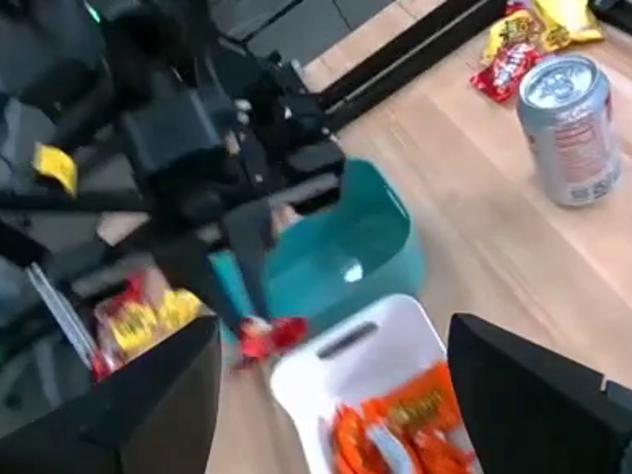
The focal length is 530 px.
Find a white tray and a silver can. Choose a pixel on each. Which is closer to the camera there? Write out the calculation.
White tray: at (381, 346), depth ≈ 45.2 cm
Silver can: at (566, 88), depth ≈ 38.7 cm
Depths: 38.7 < 45.2
Closer to the camera: silver can
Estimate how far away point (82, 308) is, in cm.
76.1
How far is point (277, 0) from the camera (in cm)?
283.5
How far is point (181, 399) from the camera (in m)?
0.078
